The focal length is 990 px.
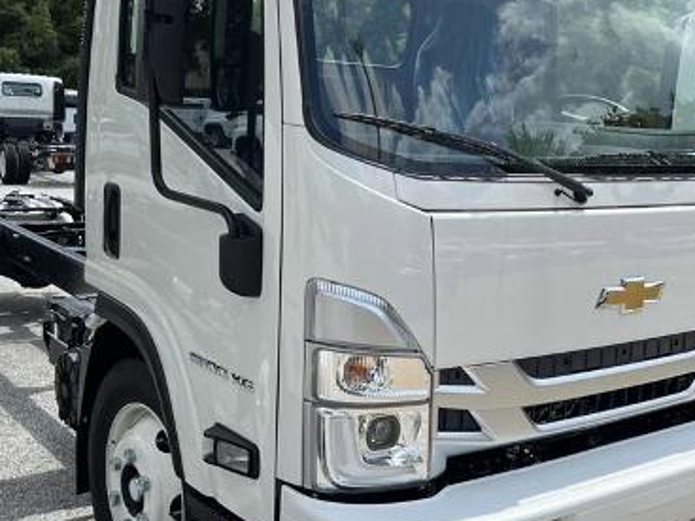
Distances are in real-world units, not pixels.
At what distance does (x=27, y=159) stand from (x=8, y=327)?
42.0 ft

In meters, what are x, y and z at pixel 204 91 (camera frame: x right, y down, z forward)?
(-0.41, -0.49, 2.89)

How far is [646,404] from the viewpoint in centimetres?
307

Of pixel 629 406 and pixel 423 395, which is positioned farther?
pixel 629 406

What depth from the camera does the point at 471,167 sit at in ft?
8.69

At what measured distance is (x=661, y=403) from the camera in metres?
3.11

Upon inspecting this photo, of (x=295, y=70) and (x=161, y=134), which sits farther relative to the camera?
(x=161, y=134)

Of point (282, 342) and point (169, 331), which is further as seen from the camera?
point (169, 331)

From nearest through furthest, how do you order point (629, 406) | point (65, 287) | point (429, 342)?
point (429, 342) < point (629, 406) < point (65, 287)

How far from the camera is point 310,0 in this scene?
2579 mm

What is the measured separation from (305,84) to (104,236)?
1396 millimetres

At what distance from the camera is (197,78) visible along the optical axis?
2883mm

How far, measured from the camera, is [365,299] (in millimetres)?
2492

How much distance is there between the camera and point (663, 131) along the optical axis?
3281mm

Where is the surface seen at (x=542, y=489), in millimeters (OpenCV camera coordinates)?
(527, 617, 2682)

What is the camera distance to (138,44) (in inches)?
133

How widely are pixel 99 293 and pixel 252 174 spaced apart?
1.24 m

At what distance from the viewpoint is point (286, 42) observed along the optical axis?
8.44 feet

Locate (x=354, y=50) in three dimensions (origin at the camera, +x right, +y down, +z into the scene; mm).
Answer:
(18, -565, 2638)

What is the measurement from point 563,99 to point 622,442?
3.49ft

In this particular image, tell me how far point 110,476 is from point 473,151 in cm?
182

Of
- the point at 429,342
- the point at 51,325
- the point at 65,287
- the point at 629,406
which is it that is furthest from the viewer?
the point at 65,287

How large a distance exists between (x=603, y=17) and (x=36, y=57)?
141 feet
